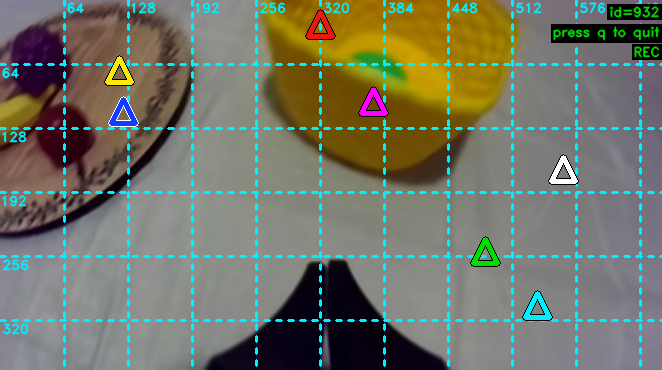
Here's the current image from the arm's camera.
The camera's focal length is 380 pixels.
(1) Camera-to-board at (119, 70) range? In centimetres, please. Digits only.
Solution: 31
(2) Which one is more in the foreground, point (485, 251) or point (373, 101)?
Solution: point (373, 101)
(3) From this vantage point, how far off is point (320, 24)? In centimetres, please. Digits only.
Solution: 33
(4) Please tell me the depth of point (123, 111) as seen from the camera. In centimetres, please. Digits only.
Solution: 29
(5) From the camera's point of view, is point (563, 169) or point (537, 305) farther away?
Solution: point (563, 169)
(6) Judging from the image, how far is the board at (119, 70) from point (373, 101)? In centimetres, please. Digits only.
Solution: 26
